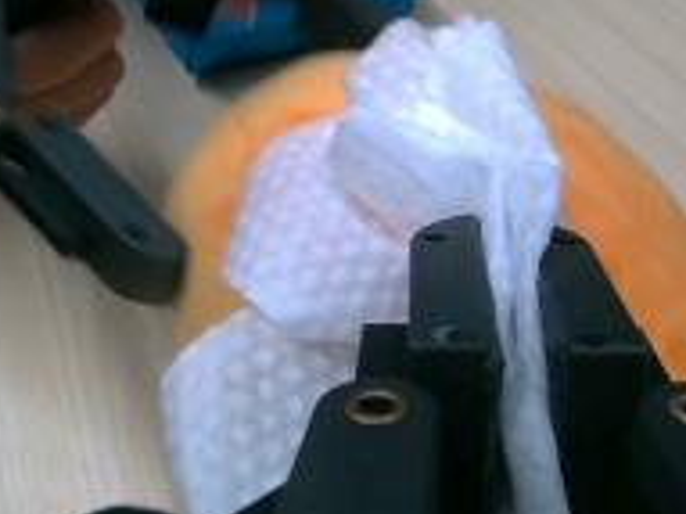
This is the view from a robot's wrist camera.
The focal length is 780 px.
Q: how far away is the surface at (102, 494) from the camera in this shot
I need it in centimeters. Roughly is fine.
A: ~22 centimeters
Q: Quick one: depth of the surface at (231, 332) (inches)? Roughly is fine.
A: ~5 inches
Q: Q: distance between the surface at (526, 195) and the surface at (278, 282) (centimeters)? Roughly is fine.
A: ~4 centimeters
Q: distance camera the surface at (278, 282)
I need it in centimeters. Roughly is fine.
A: ~12 centimeters
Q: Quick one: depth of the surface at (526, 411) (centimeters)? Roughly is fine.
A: ~8 centimeters
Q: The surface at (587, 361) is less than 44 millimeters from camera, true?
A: no
